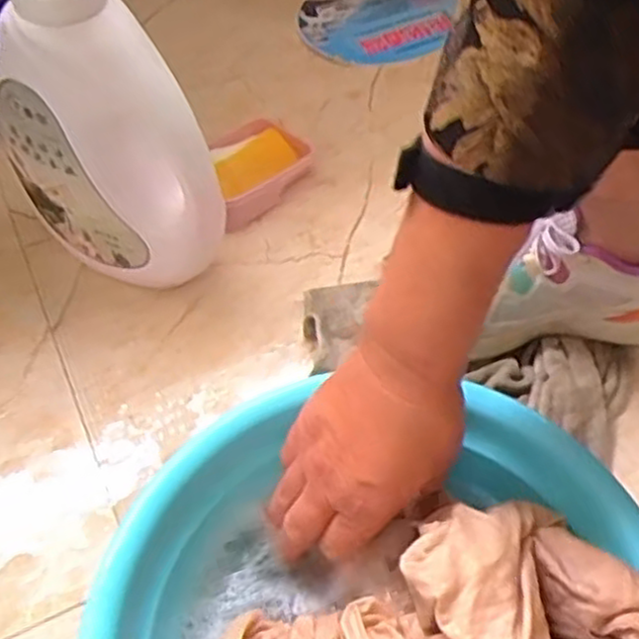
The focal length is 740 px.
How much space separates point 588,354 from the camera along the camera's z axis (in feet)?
1.928

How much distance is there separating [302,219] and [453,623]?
0.444 metres

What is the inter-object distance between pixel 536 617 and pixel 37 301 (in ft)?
1.579

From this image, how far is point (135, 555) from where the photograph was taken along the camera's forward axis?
0.400 meters

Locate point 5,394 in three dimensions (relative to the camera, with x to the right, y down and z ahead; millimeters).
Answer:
(-240, 57, 597)

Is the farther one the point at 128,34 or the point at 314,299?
the point at 314,299

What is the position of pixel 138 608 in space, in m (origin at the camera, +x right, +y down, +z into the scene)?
(-0.091, 0.148, 0.393)

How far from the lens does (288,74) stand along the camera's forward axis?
858 millimetres

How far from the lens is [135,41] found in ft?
1.688

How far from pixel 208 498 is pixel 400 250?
0.188 m

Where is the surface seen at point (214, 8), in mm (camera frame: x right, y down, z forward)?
(-132, -394, 945)

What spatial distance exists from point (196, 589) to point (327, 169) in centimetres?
45.0

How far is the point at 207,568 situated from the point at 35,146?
0.336 meters

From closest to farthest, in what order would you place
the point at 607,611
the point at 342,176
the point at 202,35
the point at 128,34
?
the point at 607,611
the point at 128,34
the point at 342,176
the point at 202,35

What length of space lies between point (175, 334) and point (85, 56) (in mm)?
227

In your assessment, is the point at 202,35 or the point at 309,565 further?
the point at 202,35

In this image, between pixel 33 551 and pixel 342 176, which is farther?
pixel 342 176

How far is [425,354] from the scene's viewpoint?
13.95 inches

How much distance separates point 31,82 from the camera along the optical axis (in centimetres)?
51.3

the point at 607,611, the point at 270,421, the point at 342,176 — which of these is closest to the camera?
the point at 607,611

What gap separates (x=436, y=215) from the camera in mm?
328

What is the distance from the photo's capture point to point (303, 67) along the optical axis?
87.2 cm

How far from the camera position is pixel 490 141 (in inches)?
11.77
